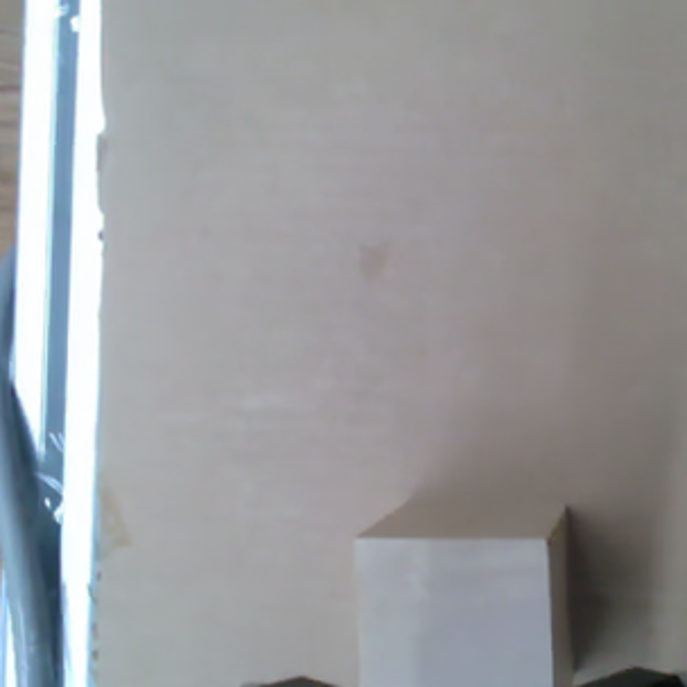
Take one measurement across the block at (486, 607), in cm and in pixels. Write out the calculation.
Physical size ~ 5.9 cm
Endpoints: (359, 612), (563, 604)
Size in pixels = sqrt((563 - 359)**2 + (612 - 604)**2) = 204 px
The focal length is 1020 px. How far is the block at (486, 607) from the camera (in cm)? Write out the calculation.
Distance = focal length * physical size / size in pixels = 1020 * 5.9 / 204 = 29.5 cm
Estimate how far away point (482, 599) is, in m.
0.29
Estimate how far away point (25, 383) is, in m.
0.39
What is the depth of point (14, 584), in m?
0.39
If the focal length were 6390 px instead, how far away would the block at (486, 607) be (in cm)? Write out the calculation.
Distance = focal length * physical size / size in pixels = 6390 * 5.9 / 204 = 184.8 cm
